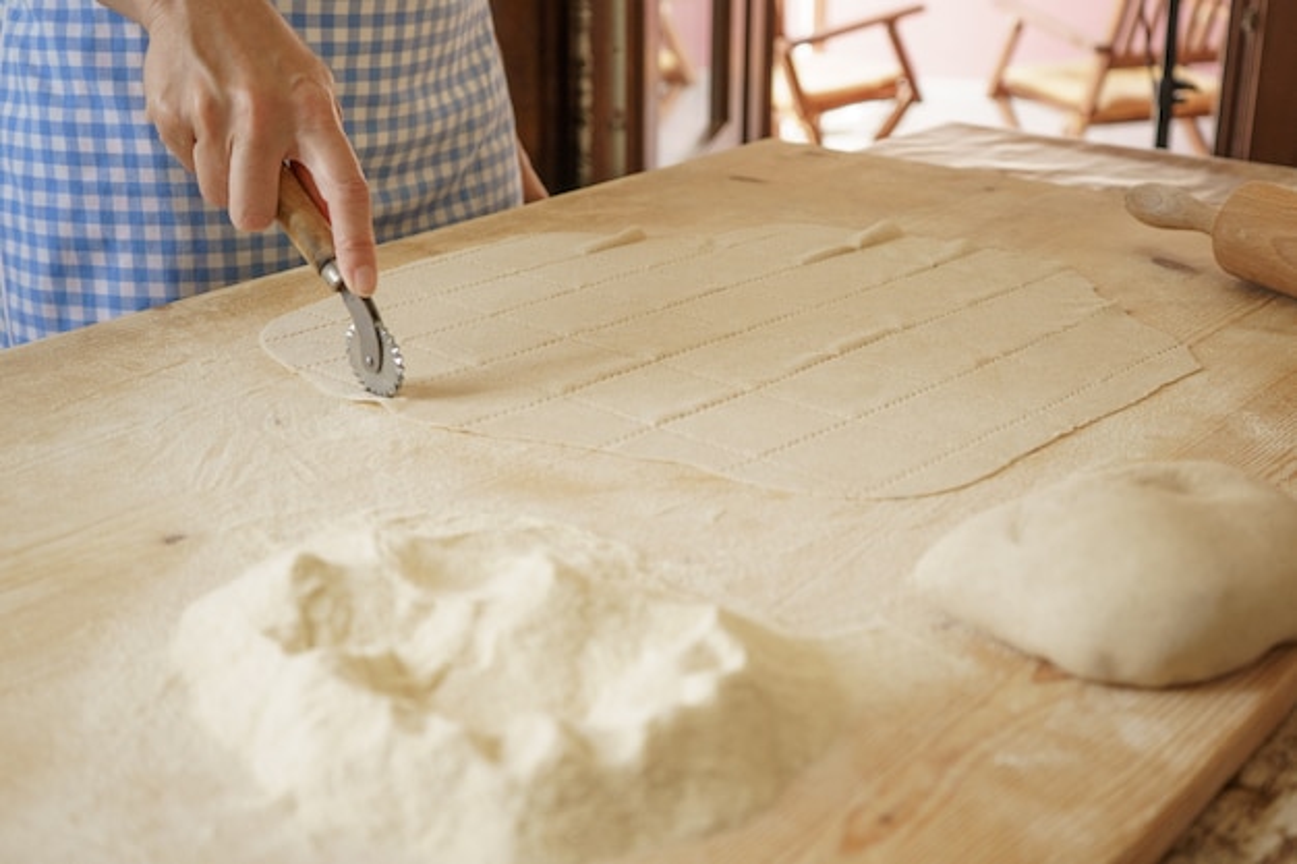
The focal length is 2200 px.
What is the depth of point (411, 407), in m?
1.314
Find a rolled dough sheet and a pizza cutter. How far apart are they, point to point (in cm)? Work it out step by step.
Rolled dough sheet: pixel (759, 349), depth ≈ 140.1 cm
Pizza cutter: pixel (361, 309), depth ≈ 131.2 cm
Offset in the image plane ≈ 24.2 cm
Depth offset = 140.1 - 131.2 = 8.9 cm
Distance = √(offset in the image plane² + depth offset²) = √(24.2² + 8.9²) = 25.8 cm
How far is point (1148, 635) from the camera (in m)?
1.032
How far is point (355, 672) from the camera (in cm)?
100.5
